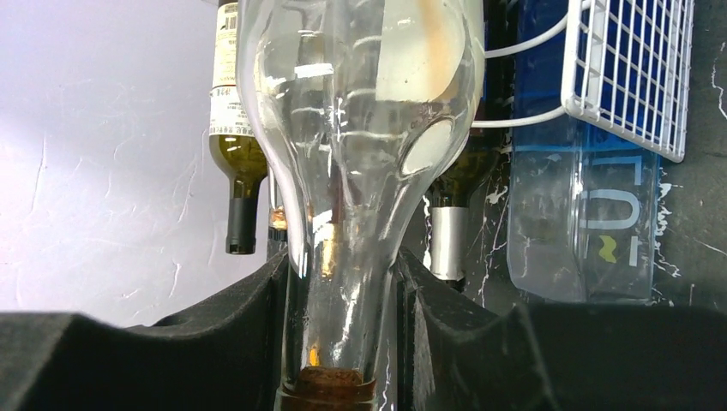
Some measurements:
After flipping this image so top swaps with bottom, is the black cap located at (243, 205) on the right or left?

left

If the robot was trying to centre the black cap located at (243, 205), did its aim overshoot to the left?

no

